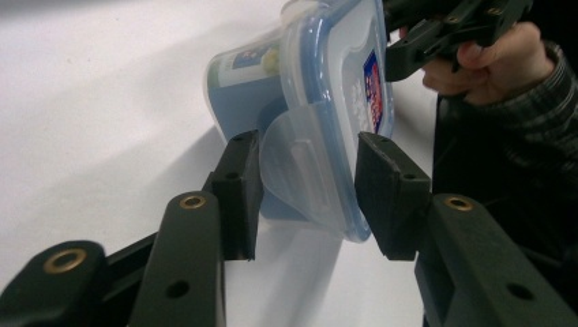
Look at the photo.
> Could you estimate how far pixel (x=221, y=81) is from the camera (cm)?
11
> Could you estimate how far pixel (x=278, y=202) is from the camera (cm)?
13
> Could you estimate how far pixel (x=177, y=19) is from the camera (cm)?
18
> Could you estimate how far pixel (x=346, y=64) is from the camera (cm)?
12
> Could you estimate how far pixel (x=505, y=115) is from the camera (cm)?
28
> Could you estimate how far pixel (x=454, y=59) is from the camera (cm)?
22
